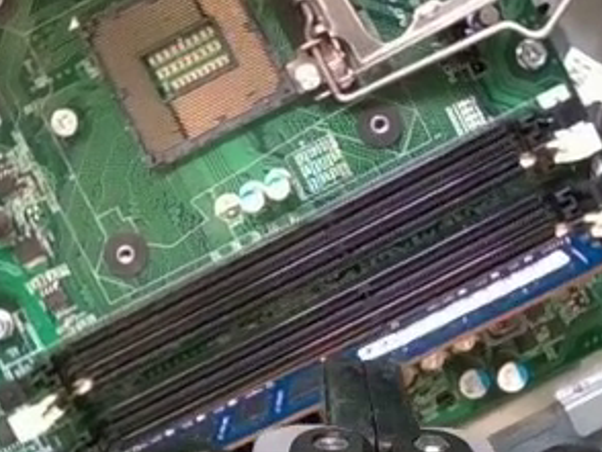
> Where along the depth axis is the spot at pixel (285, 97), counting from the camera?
Somewhere near 20.6 centimeters.
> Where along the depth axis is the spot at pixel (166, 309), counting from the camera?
Somewhere near 21.4 centimeters.
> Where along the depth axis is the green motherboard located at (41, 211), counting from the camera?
Somewhere near 21.6 centimeters.
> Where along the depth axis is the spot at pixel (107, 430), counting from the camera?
Somewhere near 21.5 centimeters.
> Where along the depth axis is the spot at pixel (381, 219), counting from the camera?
Somewhere near 20.9 centimeters.
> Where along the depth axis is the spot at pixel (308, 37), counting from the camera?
Somewhere near 20.4 centimeters.
